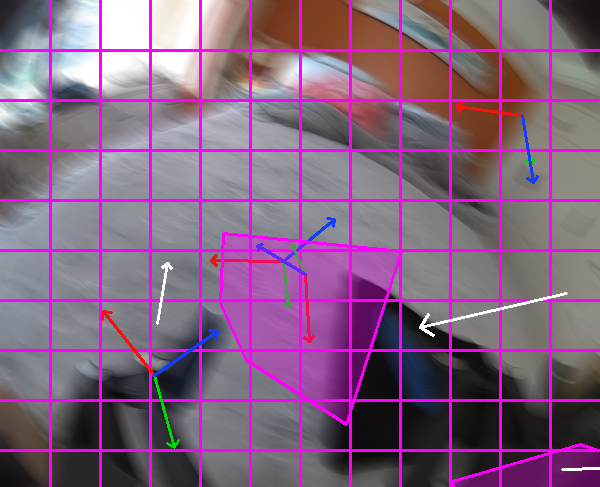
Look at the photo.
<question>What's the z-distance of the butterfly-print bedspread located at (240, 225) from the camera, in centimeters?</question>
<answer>roughly 34.9 centimetres</answer>
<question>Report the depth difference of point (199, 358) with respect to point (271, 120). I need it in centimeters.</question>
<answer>roughly -77.2 centimetres</answer>
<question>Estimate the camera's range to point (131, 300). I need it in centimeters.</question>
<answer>roughly 19.9 centimetres</answer>
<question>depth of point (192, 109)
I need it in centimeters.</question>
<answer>roughly 139.4 centimetres</answer>
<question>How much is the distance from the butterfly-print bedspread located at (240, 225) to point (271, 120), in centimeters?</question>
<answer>roughly 72.2 centimetres</answer>
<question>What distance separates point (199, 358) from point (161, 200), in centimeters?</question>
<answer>roughly 31.5 centimetres</answer>
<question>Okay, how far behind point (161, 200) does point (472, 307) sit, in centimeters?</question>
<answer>roughly 19.3 centimetres</answer>
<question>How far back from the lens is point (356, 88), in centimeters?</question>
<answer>roughly 112.2 centimetres</answer>
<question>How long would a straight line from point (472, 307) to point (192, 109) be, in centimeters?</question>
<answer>roughly 202.7 centimetres</answer>
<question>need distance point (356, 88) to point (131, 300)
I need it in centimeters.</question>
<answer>roughly 148.3 centimetres</answer>
